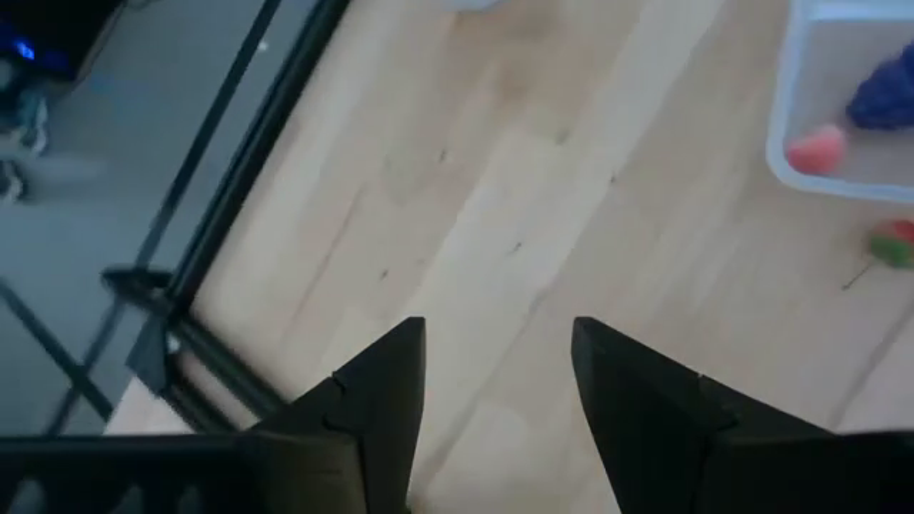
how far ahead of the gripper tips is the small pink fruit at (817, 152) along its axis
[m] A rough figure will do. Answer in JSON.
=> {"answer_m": 0.18}
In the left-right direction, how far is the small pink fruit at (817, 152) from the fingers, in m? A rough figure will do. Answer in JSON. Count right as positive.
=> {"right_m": 0.20}
